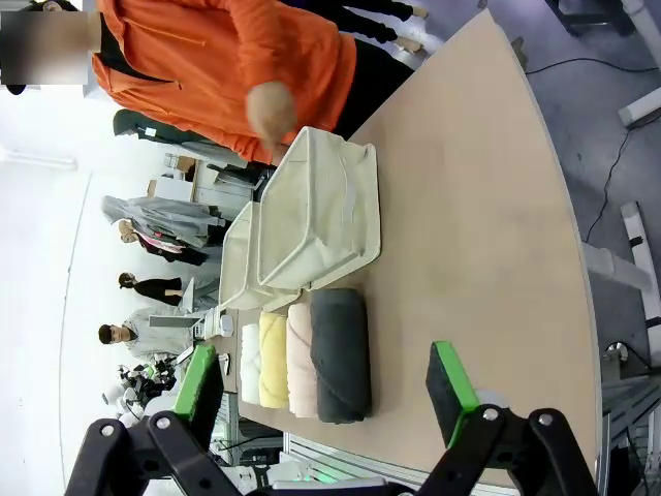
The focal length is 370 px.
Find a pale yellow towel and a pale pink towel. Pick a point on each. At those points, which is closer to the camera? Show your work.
Pale yellow towel: pixel (272, 322), depth ≈ 82.9 cm
Pale pink towel: pixel (302, 374), depth ≈ 65.8 cm
Depths: 65.8 < 82.9
Answer: pale pink towel
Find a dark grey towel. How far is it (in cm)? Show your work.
Position in the image: (341, 340)
Edge pixels: (336, 290), (344, 423)
Apparent span = √((344 - 336)² + (423 - 290)²) = 133 px
True span ≈ 20.4 cm
Depth = focal length × true span / apparent span = 370 × 20.4 / 133 = 56.8 cm
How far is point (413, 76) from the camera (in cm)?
56.5
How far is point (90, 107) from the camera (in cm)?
395.0
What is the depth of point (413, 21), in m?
1.98
